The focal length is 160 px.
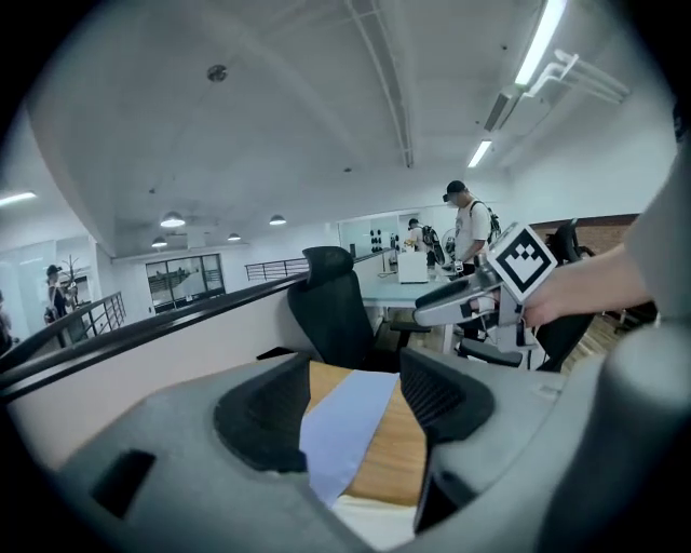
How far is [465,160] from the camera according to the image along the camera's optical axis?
10.750ft

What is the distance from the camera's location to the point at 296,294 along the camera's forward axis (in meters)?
0.627

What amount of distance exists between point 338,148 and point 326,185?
182.4 centimetres

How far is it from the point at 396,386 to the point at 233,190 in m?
5.890

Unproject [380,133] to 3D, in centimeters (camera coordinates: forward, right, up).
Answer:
(277.1, 61.7, 293.6)

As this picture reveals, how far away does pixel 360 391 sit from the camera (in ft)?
1.240

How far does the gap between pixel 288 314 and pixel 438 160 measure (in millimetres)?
5060

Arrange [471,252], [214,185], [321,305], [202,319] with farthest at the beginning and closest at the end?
[214,185] > [471,252] > [321,305] > [202,319]

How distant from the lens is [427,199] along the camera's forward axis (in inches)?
164.12

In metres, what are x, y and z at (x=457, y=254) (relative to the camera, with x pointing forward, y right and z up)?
(1.550, 1.127, 0.200)

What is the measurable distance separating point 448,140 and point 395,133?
47.50 inches

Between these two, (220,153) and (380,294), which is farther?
(220,153)

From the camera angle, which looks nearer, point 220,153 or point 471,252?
point 471,252

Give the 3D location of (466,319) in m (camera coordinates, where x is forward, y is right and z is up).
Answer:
(0.172, 0.143, -0.057)

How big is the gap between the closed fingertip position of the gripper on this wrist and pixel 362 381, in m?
0.397

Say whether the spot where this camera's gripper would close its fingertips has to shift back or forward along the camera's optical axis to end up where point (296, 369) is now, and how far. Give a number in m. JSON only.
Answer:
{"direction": "back", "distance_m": 0.036}

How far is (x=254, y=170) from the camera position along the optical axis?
3.389 metres

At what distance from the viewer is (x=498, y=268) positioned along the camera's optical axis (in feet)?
0.461

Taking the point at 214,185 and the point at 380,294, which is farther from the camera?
the point at 214,185

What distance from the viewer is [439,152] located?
319.9 centimetres

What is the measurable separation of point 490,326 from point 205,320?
2.038 feet

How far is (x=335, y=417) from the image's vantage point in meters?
0.300

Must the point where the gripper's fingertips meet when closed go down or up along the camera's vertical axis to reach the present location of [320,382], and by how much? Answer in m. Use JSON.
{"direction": "down", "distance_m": 0.272}

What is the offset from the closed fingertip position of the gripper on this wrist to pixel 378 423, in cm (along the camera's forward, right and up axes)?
(16.7, 5.1, -27.6)

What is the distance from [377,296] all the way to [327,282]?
1.742 ft

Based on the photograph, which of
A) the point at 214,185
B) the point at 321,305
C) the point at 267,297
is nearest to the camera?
the point at 267,297

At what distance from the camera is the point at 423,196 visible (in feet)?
13.701
